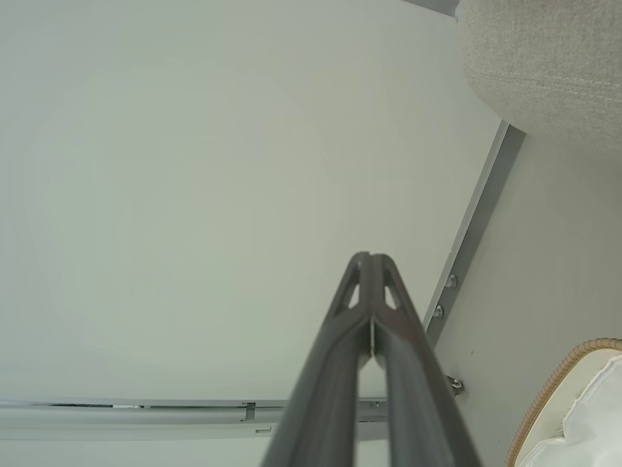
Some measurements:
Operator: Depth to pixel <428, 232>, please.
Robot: 78.4 centimeters.
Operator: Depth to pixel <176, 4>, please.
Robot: 59.4 centimeters.
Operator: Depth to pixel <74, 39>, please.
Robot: 60.5 centimeters.
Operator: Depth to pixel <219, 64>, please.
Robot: 63.5 centimeters.
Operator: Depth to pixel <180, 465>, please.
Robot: 80.0 centimeters.
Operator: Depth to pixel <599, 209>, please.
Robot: 51.6 centimeters.
